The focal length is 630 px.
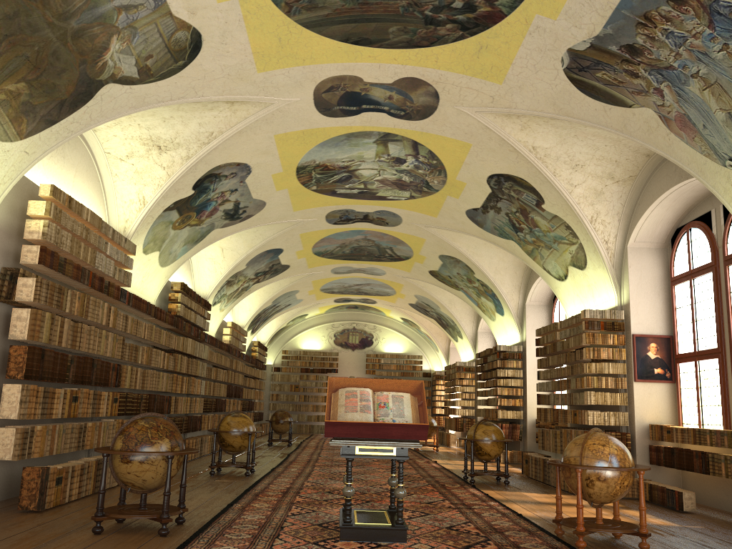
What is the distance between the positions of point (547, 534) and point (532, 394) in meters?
12.9

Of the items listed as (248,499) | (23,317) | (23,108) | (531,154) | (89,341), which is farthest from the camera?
(531,154)

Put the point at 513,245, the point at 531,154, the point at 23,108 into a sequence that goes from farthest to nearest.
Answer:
1. the point at 513,245
2. the point at 531,154
3. the point at 23,108

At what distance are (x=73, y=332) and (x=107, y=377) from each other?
182cm

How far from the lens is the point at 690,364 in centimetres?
1273

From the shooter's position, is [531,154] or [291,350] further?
[291,350]

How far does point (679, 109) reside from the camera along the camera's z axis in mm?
9228

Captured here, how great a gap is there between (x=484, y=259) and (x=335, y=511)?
1276 centimetres

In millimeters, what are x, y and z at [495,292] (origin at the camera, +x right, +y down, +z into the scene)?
(4478, 167, 21874)

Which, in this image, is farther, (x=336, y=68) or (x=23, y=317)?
(x=336, y=68)

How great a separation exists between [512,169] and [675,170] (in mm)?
3267

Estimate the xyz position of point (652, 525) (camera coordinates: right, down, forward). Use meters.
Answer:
(4.32, 3.60, 9.56)

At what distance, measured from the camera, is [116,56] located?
29.6ft

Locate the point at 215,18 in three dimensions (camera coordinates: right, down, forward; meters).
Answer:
(-2.18, -3.89, 9.20)

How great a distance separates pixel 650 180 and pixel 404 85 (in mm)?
5409

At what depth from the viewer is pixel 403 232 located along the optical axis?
831 inches

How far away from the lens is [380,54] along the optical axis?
10765mm

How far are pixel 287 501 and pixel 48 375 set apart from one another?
4.26m

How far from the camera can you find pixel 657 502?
462 inches

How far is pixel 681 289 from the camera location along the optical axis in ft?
43.2

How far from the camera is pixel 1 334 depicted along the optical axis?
31.4 ft

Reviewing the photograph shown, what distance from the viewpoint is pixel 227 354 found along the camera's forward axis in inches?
1002
